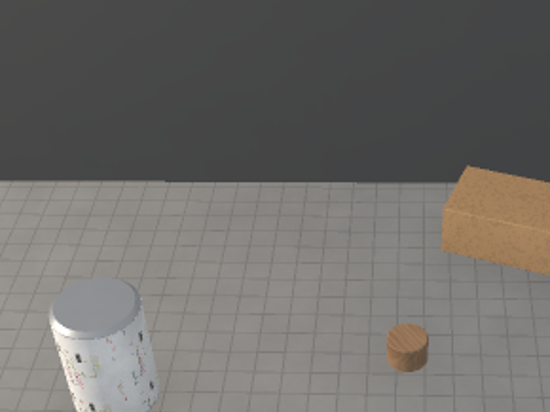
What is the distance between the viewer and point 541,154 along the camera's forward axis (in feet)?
4.095

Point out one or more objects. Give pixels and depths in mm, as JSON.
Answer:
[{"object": "can", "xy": [105, 350], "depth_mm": 844}, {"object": "box", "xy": [524, 223], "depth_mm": 996}]

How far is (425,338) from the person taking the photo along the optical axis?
3.014 ft

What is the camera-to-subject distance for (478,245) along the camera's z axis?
1.030 m

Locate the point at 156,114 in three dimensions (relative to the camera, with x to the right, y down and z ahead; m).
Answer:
(-0.138, -0.106, 1.272)

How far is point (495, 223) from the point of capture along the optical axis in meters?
1.005

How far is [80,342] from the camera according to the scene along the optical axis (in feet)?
2.750

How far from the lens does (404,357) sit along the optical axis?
2.994 ft

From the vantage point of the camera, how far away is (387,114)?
1238 mm

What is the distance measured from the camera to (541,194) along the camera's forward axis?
1.030 m
